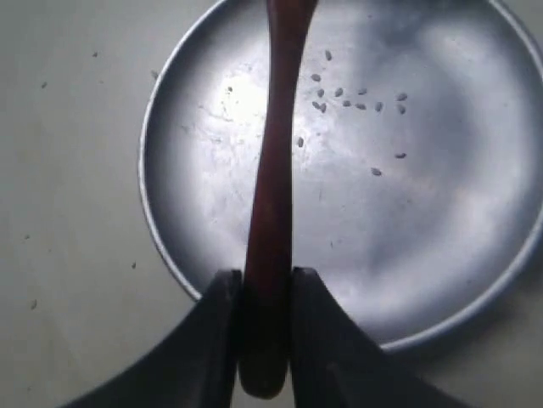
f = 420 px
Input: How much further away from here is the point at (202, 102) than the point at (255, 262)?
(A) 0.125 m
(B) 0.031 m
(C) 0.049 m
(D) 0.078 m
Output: (A)
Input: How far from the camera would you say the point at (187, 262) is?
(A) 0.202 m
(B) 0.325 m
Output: (A)
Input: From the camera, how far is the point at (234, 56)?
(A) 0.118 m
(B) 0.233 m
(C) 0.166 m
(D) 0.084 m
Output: (B)
